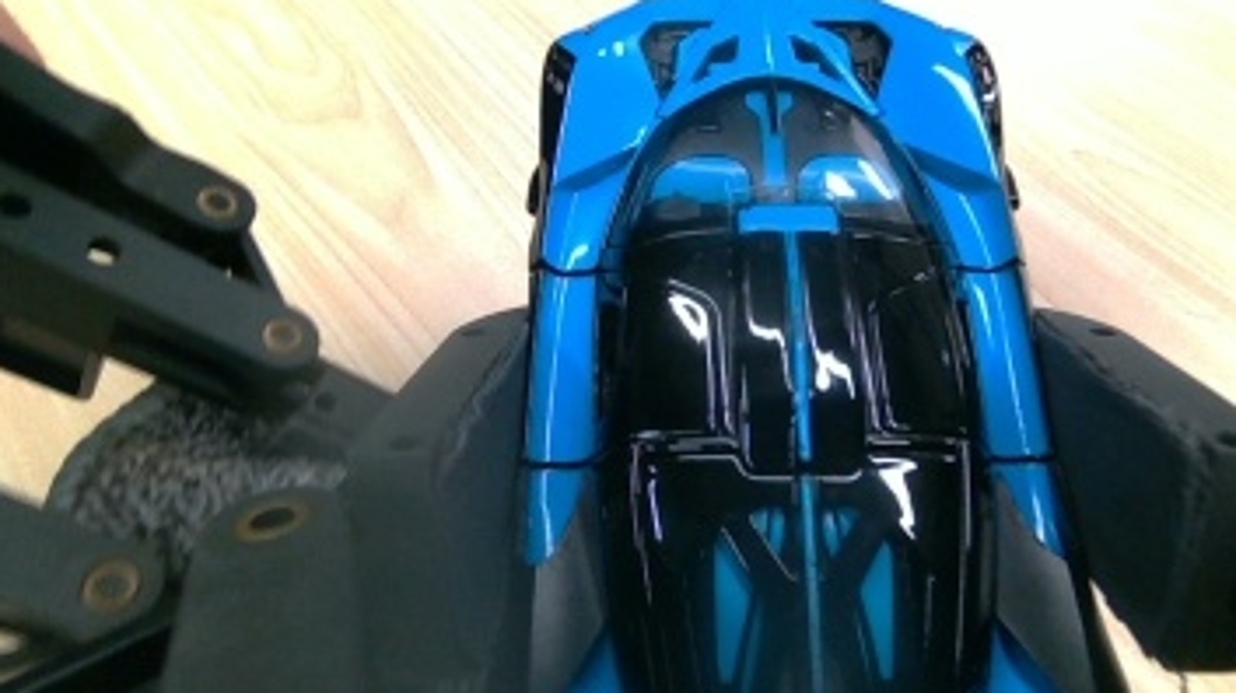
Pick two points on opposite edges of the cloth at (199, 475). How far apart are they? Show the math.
True span ≈ 2.0 cm
Edge pixels: (162, 544), (234, 411)
Span in pixels = √((234 - 162)² + (544 - 411)²) = 151 px
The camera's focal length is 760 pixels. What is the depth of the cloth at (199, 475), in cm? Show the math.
Distance from the camera = focal length × true span / span in pixels = 760 × 2.0 / 151 = 10.1 cm
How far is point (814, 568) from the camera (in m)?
0.074
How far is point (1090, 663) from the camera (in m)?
0.071
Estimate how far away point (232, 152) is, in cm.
25.8
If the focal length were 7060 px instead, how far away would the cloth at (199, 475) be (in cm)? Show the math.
Distance from the camera = focal length × true span / span in pixels = 7060 × 2.0 / 151 = 93.5 cm
